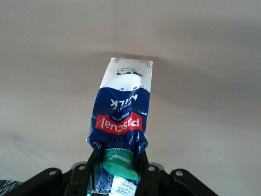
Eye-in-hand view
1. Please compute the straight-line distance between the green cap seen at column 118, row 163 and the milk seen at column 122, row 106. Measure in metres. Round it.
0.06
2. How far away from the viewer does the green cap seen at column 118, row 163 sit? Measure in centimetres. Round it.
13
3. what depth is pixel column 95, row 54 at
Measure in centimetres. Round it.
34
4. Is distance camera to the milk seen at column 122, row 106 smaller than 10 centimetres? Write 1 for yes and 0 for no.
0
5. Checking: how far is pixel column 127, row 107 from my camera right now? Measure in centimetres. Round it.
16
